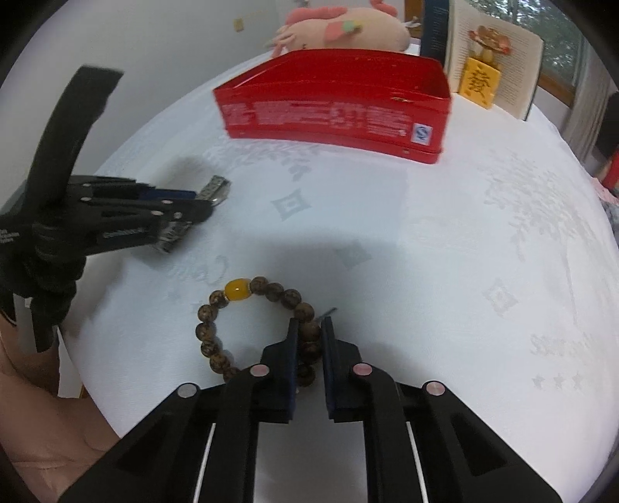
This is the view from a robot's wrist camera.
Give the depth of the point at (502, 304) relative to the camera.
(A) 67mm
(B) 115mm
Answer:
B
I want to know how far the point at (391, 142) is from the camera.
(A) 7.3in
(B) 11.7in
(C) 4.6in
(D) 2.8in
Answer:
A
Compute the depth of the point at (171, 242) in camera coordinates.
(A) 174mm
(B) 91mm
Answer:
A
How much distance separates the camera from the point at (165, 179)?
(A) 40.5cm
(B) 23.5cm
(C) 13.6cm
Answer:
B
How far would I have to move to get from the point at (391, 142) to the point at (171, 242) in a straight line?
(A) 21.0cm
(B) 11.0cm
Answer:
A
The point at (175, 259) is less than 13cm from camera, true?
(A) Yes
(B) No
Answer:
B
